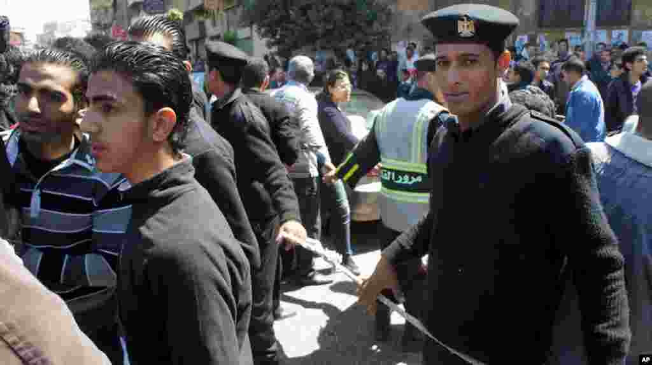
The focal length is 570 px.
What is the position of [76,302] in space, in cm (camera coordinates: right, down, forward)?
(-88, 42, 202)

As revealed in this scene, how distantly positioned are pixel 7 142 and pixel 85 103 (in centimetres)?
35

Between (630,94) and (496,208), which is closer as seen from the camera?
(496,208)

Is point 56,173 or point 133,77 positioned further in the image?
point 56,173

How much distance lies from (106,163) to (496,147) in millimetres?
1215

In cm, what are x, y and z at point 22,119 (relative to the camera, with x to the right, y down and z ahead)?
(-114, -24, 216)

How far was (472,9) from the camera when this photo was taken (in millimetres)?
2012

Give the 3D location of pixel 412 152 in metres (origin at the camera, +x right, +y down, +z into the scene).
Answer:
(0.56, -0.19, 3.70)

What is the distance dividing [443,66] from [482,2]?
2027cm

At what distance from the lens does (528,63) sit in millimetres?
7309

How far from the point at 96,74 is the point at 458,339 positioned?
1.45 m

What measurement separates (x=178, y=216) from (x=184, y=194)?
104 millimetres

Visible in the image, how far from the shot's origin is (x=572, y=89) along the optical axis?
6508 millimetres

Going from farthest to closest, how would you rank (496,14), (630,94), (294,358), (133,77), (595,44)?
(595,44) → (630,94) → (294,358) → (496,14) → (133,77)

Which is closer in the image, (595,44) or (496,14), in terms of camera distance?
(496,14)

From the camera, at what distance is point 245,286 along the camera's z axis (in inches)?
68.4

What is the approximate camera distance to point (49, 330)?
0.65 meters

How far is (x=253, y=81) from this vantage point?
4.47 meters

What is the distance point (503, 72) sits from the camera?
2072mm

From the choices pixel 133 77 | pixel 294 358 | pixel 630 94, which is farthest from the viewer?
pixel 630 94

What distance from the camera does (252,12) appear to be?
623 inches

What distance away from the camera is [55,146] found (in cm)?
223

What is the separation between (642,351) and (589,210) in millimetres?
701
